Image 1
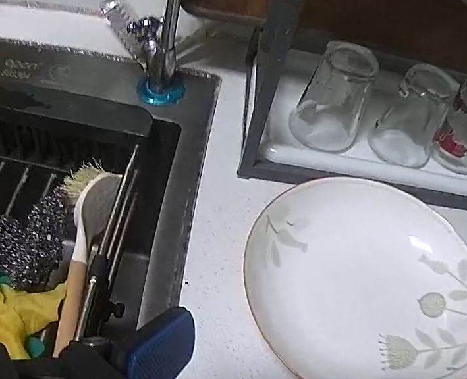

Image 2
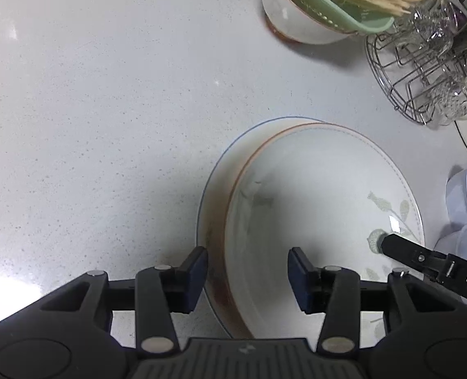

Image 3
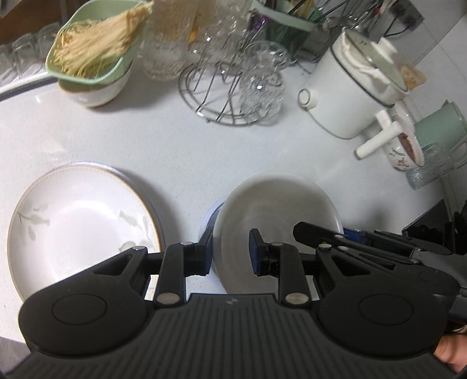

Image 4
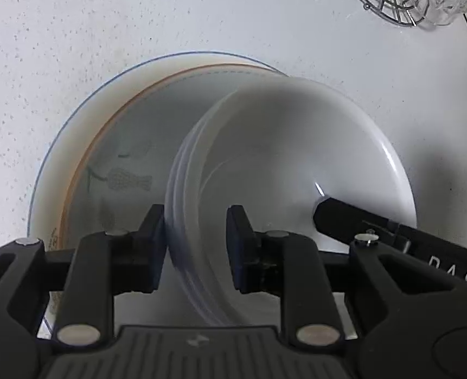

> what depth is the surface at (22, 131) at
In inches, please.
7.6 inches.
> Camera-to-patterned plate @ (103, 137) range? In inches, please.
6.6 inches.
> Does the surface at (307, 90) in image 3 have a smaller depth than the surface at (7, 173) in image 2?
No.
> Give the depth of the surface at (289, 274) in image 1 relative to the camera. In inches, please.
13.7 inches.
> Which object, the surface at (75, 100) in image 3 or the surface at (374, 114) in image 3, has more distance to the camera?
The surface at (374, 114) in image 3.
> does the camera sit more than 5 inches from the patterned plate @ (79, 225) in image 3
Yes.
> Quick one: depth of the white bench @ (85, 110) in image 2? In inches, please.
8.1 inches.
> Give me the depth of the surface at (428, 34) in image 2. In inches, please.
13.2 inches.
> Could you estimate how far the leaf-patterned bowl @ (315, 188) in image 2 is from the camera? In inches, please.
8.8 inches.
